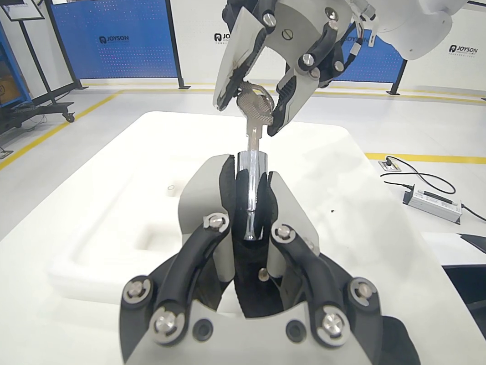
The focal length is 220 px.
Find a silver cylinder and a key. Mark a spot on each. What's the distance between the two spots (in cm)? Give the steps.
Silver cylinder: at (251, 160), depth ≈ 12.4 cm
Key: at (255, 101), depth ≈ 13.7 cm
Gap in the image plane ≈ 3.8 cm
Depth gap = 13.7 - 12.4 = 1.3 cm
Total distance = √(gap in the image plane² + depth gap²) = √(3.8² + 1.3²) = 4.0 cm
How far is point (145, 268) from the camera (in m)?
0.220
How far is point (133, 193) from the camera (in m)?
0.315
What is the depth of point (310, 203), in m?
0.370
